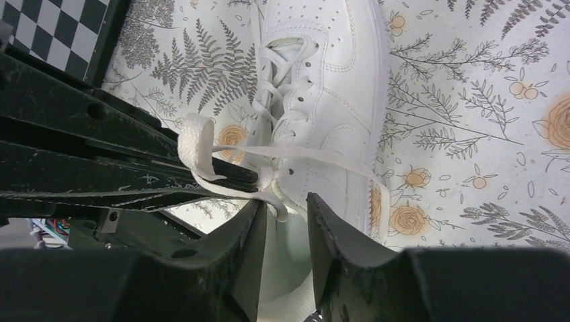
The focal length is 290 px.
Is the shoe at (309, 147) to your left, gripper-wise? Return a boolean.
False
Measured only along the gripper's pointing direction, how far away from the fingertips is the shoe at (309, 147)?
About 4.5 cm.
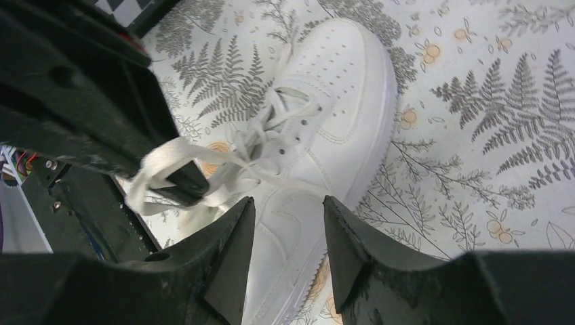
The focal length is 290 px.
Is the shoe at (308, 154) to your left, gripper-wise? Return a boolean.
False
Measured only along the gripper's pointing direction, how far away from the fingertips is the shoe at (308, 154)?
About 5.3 cm.
